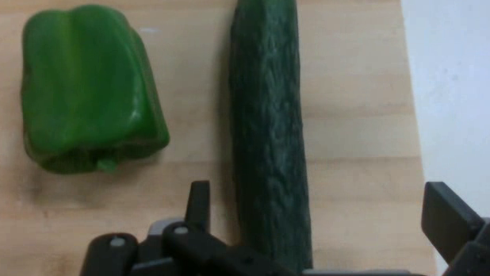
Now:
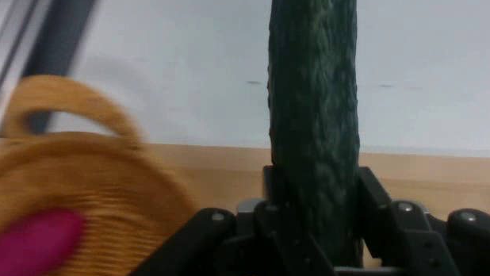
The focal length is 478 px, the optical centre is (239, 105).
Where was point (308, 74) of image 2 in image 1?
moved
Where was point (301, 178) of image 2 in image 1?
moved
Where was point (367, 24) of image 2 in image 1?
out of view
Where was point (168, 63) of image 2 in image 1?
out of view
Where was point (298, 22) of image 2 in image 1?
moved
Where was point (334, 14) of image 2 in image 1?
moved
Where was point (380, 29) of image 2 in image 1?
out of view
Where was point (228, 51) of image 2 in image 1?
out of view
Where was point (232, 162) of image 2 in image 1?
out of view
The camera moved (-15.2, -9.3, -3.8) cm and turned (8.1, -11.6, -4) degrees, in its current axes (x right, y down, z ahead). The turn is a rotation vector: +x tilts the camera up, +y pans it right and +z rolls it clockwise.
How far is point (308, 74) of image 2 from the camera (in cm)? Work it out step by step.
Same point in image 1: it moved, so can't triangulate
Depth by eye ≈ 15.0 cm
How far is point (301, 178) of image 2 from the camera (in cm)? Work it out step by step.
Same point in image 1: it moved, so can't triangulate
Depth by eye ≈ 15.0 cm
